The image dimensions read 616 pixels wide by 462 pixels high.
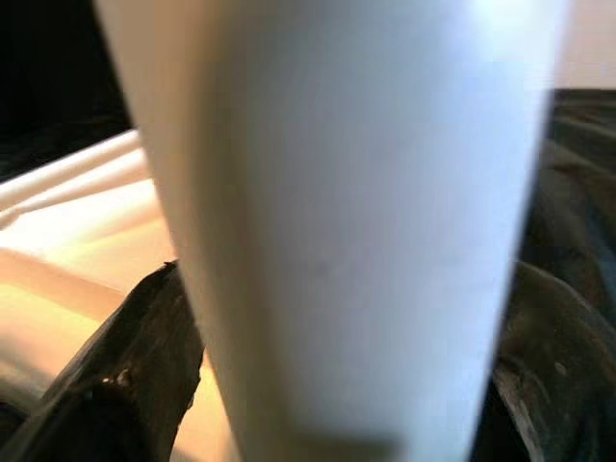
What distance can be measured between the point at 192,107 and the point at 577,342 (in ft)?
0.250

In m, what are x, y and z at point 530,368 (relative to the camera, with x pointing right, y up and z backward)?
(0.037, -0.024, -0.065)

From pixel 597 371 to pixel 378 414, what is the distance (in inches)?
1.31

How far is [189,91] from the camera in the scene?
2.83 inches

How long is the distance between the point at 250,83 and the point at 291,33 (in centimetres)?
1.3

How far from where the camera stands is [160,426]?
6.9 cm

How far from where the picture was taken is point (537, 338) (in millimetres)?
66

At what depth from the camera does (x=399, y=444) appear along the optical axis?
0.061m

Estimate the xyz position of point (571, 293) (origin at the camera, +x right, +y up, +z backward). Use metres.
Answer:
(0.047, -0.012, -0.069)

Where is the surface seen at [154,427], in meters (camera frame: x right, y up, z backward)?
(-0.027, -0.035, -0.067)

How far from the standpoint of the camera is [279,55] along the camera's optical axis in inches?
3.11

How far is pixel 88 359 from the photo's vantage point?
0.062 metres

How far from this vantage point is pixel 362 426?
0.060m

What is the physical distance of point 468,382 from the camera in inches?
2.67

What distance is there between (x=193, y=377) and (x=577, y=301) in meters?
0.074

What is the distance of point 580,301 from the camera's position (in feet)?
0.220

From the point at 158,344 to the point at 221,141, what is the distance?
0.040 metres
